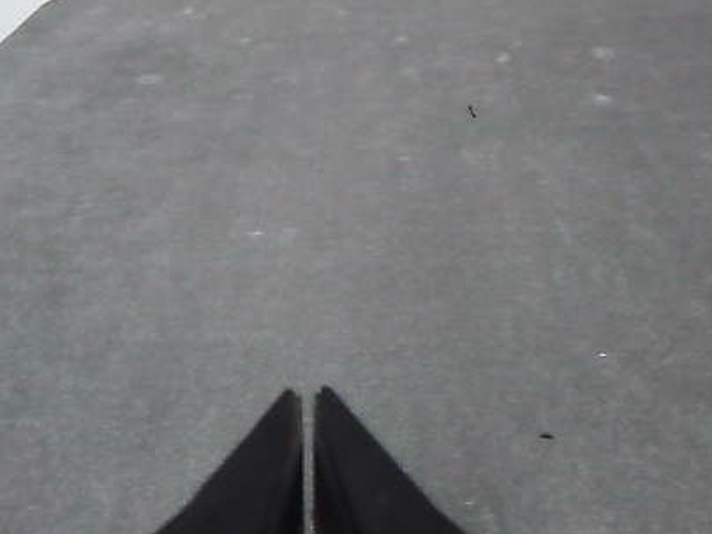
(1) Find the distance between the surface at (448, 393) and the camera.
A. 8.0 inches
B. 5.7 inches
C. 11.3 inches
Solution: C. 11.3 inches
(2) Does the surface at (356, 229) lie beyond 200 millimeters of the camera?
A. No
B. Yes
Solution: B. Yes
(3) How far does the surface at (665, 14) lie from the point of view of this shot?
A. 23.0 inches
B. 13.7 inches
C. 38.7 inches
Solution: A. 23.0 inches
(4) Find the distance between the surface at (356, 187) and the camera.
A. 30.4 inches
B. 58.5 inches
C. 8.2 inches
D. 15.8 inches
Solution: D. 15.8 inches
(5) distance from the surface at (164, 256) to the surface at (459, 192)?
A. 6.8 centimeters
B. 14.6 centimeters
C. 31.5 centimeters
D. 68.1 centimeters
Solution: B. 14.6 centimeters
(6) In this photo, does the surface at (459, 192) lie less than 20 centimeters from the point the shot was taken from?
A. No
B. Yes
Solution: A. No
